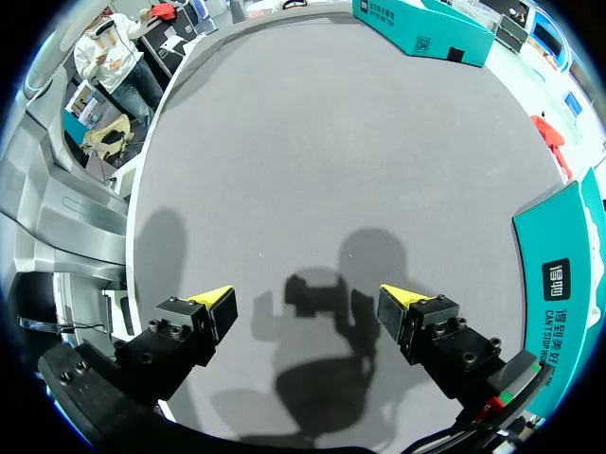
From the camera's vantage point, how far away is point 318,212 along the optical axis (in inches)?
8.86

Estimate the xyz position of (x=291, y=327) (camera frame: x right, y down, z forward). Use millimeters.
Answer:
(-15, 118, 193)

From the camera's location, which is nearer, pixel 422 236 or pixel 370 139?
pixel 422 236

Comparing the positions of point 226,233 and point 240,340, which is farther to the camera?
point 226,233

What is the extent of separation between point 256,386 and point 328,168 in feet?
0.939

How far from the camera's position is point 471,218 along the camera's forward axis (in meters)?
0.192

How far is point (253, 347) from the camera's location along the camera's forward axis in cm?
19.1

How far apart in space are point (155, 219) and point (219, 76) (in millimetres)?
358

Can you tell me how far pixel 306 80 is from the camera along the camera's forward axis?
0.298 meters

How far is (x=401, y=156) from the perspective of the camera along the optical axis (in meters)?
0.229

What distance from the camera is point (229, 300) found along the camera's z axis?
0.314ft

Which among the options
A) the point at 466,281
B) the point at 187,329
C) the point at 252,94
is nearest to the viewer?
the point at 187,329

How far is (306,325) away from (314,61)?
0.455 m

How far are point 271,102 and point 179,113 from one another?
0.233m

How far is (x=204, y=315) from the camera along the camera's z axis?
0.069 meters

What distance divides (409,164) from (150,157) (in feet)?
1.552

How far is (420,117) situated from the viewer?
0.799 feet

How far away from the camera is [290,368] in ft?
0.584

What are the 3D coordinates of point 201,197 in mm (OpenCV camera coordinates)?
(-148, -30, 258)

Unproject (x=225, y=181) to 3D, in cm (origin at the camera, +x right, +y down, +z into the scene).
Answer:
(-10.9, -5.1, 25.8)

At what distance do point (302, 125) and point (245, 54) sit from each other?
34.9 cm

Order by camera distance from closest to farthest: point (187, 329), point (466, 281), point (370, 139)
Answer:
point (187, 329)
point (466, 281)
point (370, 139)
